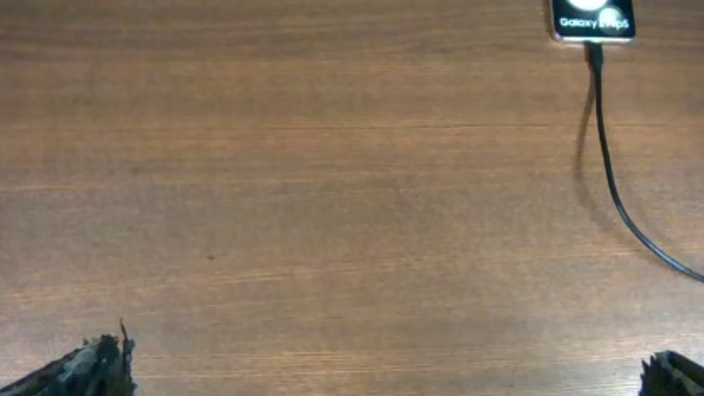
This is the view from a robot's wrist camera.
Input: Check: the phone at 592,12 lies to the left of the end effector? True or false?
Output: false
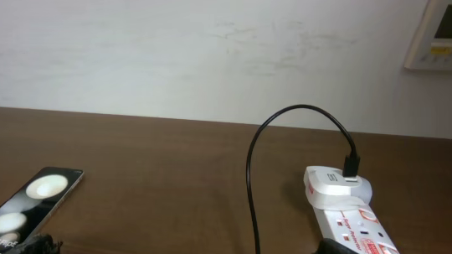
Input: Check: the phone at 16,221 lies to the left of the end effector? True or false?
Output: true
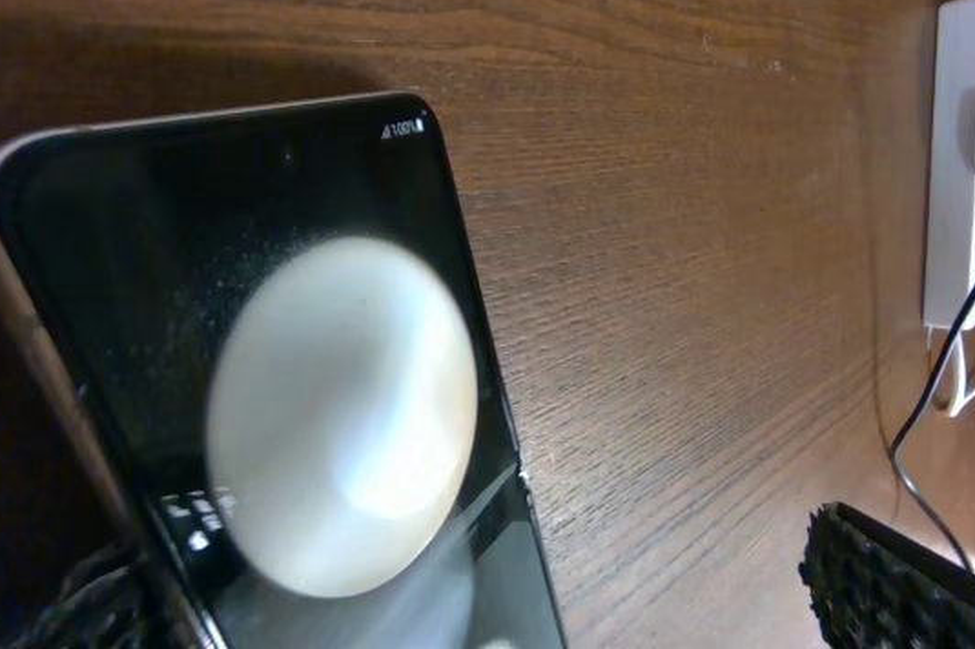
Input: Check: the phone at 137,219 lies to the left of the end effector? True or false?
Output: true
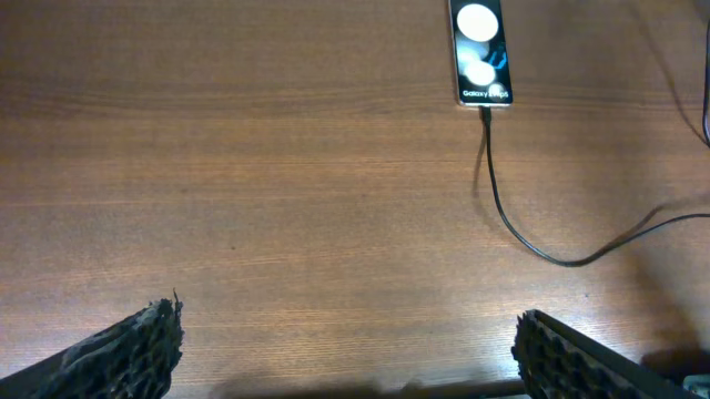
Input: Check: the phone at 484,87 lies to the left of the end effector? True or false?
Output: false
